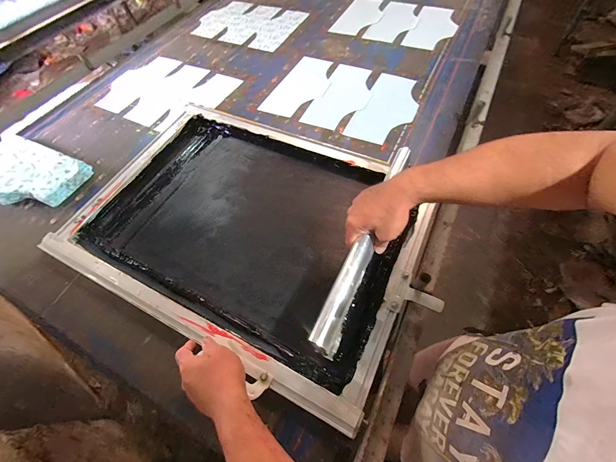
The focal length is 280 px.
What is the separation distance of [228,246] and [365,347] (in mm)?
357

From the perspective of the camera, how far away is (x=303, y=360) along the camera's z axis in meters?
0.49

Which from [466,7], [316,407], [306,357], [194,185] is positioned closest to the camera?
[316,407]

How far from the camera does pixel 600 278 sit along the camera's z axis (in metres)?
0.52

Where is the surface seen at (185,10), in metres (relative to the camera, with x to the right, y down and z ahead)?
(-0.647, -1.167, 1.475)

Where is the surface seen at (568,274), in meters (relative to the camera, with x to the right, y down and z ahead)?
(0.515, 0.086, 0.551)

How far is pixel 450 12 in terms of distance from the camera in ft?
3.65

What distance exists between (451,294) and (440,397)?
0.34 metres

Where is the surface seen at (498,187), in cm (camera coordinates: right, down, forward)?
(24.4, -5.6, 35.8)

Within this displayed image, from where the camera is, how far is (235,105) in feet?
2.86

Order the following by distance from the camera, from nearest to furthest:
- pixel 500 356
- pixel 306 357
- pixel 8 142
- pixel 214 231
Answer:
1. pixel 500 356
2. pixel 306 357
3. pixel 214 231
4. pixel 8 142

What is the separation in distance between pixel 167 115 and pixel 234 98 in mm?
220

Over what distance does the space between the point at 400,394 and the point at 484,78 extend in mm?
984

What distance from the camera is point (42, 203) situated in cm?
71.1

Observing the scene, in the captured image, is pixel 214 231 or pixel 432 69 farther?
pixel 432 69

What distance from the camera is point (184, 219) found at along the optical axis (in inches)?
26.78

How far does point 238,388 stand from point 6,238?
28.51 inches

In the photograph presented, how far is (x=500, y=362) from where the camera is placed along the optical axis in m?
0.32

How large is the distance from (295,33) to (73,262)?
1.14m

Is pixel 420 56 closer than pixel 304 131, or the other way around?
pixel 304 131

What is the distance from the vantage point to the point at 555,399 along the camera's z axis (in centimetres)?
24.0

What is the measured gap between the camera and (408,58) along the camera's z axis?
0.95 m

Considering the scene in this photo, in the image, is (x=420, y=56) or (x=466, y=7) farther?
(x=466, y=7)
